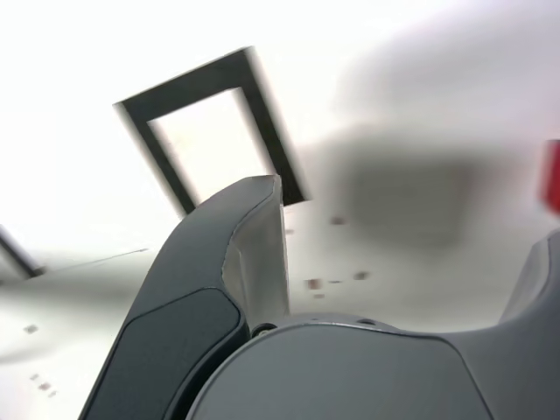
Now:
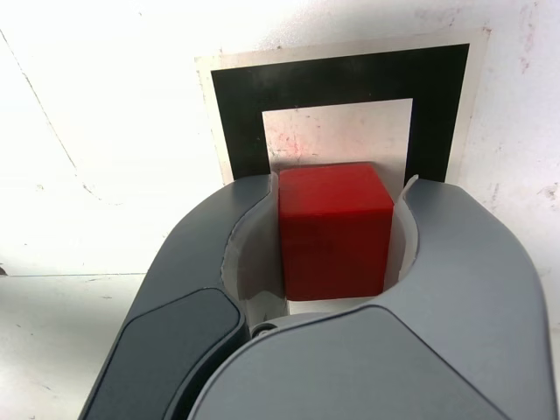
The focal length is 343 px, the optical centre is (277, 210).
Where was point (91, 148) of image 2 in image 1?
[71, 168]
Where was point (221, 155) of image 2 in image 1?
[142, 154]
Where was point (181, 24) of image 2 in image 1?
[92, 81]
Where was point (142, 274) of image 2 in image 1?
[127, 253]
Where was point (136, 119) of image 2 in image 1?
[89, 143]
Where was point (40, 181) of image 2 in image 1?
[50, 197]
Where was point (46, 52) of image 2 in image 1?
[33, 116]
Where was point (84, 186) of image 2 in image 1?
[74, 195]
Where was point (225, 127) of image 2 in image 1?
[137, 135]
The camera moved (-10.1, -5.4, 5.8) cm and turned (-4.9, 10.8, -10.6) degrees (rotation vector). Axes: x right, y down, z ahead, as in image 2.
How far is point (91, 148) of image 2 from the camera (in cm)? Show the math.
Same point in image 1: (71, 168)
Lens distortion: small
Without the rotation = (71, 168) rotated by (4.9, -10.8, 10.6) degrees = (-18, 79)
Shift in x = -18 - 91 = -109 px
Pixels from centre = -18 - 277 = -295 px
Depth = (focal length * move right - pixels from centre * move ahead) / shift = (343 * (-10.1) - (-295) * 5.8) / (-109) = (-3464.3 - (-1711)) / (-109) = -1753.3 / (-109) = 16.1 cm
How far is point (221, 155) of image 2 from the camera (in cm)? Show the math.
Same point in image 1: (142, 154)
Lens distortion: small
Without the rotation = (142, 154) rotated by (4.9, -10.8, 10.6) degrees = (74, 83)
Shift in x = 74 - 221 = -147 px
Pixels from centre = 74 - 277 = -203 px
Depth = (focal length * move right - pixels from centre * move ahead) / shift = (343 * (-10.1) - (-203) * 5.8) / (-147) = (-3464.3 - (-1177.4)) / (-147) = -2286.9 / (-147) = 15.6 cm
